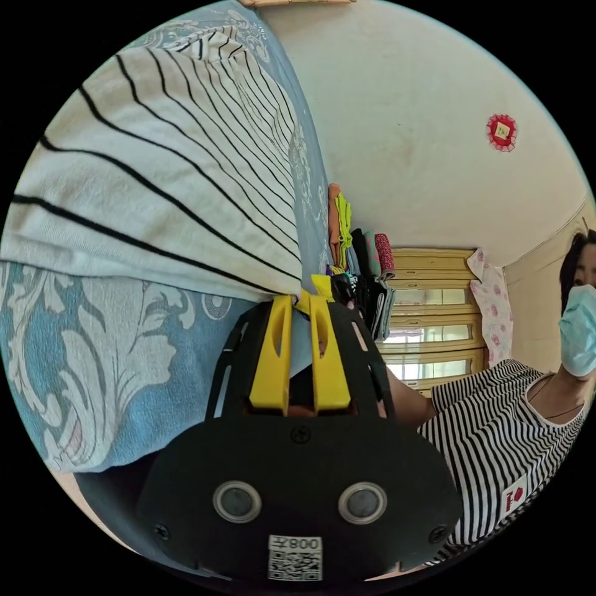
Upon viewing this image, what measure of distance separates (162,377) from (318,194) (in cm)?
99.7

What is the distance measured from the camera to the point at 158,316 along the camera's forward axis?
103 mm

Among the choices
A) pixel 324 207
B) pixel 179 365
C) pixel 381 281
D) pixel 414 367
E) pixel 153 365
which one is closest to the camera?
pixel 153 365

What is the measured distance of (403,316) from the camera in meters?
2.085

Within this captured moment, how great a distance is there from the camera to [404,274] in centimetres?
211.0

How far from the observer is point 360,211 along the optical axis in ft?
5.102

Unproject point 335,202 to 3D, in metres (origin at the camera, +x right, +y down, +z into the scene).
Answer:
(0.258, -0.724, 1.120)

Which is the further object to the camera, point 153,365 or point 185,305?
point 185,305

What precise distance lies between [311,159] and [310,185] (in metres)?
0.195

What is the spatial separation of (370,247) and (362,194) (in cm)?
54.1

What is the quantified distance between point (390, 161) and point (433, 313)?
192.9 centimetres

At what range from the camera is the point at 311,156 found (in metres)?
0.666

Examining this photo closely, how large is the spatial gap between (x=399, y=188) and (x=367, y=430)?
175.8 cm

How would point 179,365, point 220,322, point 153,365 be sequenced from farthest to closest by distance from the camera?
point 220,322, point 179,365, point 153,365

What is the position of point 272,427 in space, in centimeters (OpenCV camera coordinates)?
(-0.9, 4.2, 4.9)

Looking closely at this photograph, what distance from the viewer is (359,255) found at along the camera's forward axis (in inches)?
67.41

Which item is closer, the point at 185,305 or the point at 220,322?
the point at 185,305

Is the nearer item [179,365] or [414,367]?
[179,365]

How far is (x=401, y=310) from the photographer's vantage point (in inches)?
83.00

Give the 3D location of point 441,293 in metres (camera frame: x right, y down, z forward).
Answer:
(1.971, -0.128, 1.938)

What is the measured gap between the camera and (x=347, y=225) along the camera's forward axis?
1165mm

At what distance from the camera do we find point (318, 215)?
77.8 centimetres
